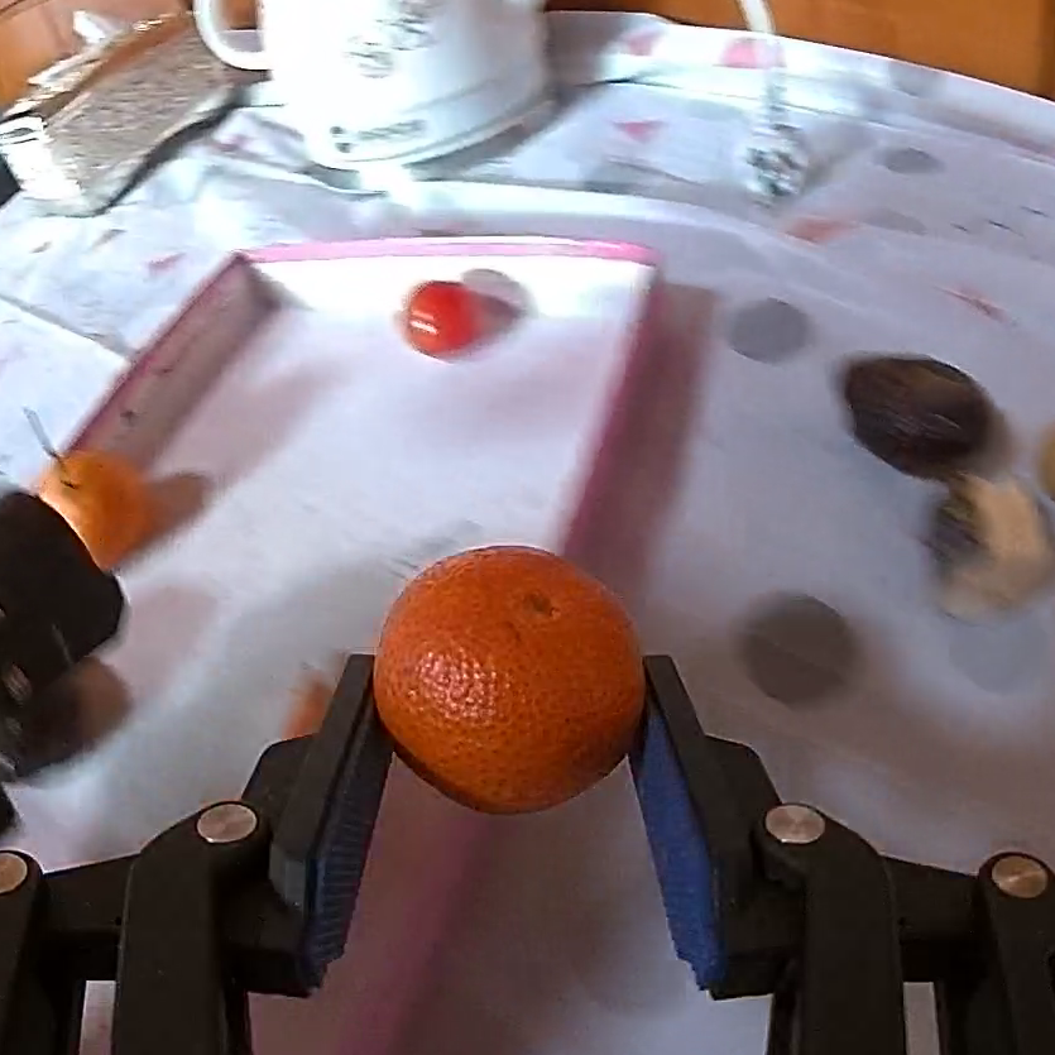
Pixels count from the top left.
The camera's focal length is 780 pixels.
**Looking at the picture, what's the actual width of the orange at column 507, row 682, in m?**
0.037 m

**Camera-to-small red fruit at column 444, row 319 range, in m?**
0.263 m

